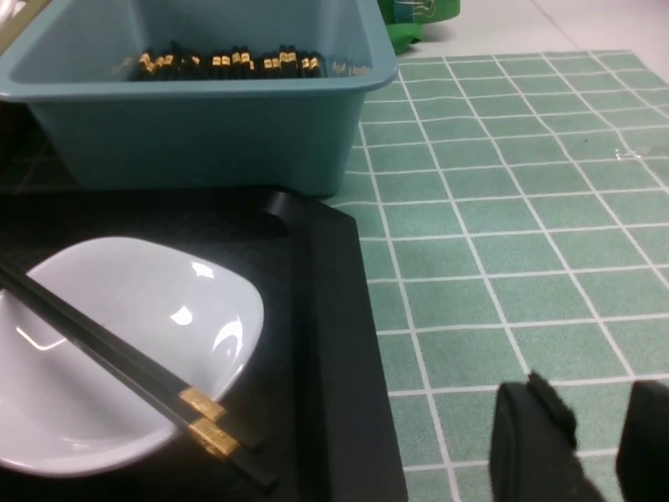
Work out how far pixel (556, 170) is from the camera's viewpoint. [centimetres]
Close to 46.7 cm.
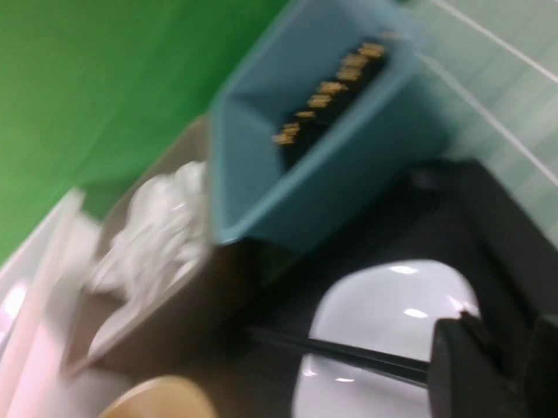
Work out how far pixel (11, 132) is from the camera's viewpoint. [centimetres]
Close to 67.9 cm.
